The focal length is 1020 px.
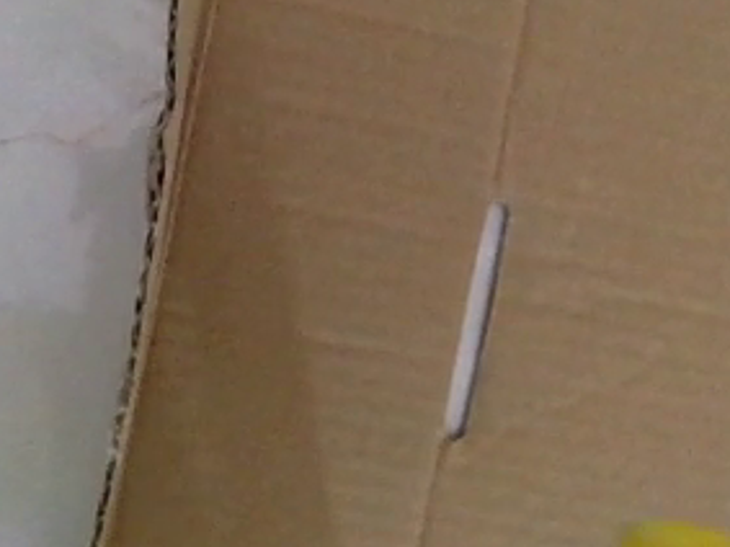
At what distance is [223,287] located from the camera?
0.16 m

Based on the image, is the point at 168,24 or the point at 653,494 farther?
the point at 653,494

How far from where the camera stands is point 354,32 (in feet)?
0.54

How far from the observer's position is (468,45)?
168 millimetres

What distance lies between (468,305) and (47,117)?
0.07 metres

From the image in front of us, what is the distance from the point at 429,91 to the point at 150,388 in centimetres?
6.6

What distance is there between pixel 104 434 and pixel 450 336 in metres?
0.06

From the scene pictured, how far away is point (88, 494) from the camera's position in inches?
6.38

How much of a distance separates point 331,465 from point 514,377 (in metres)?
0.03

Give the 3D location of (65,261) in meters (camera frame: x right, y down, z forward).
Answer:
(-0.048, -0.002, 0.158)

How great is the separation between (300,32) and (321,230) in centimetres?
3.2

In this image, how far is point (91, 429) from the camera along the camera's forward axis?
0.16 meters

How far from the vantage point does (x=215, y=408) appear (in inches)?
6.48

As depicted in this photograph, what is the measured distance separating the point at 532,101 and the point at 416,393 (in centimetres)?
5.2

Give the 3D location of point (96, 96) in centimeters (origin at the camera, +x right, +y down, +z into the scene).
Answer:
(-4.3, -2.8, 15.7)

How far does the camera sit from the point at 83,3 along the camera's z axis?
0.509ft

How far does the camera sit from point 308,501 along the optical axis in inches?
6.65

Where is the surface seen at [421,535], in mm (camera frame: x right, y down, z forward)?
(9, 43, 174)

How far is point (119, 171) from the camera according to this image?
159mm

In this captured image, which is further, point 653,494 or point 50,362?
point 653,494
